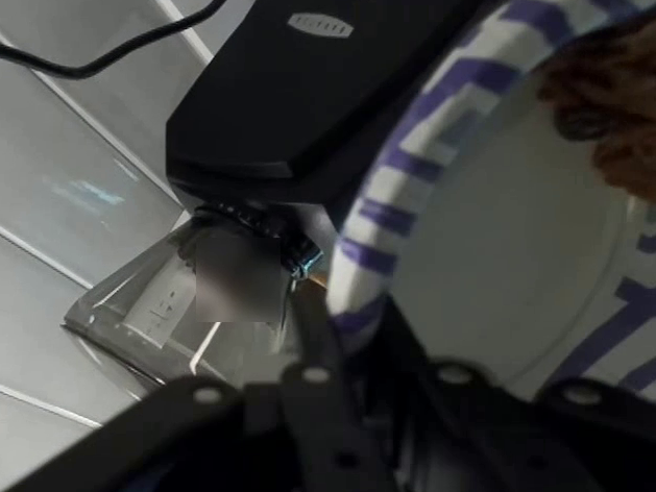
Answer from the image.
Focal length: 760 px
- i need the depth for point (47,384)
Use cm. Digits only.
= 57.5
- What distance separates point (129,267) from the camera in cm? Digits only.
= 40.8
- Tell me if point (612,371) is nearer to the camera than 50 cm.
= Yes
- What's the depth of point (536,150) in this frame in cm? Digits only.
= 19.3
- Need depth of point (260,298) from the camera. Use cm. Digits only.
= 41.3
- How far from the camera would you say point (597,415) is in cm? Digits only.
= 12.1
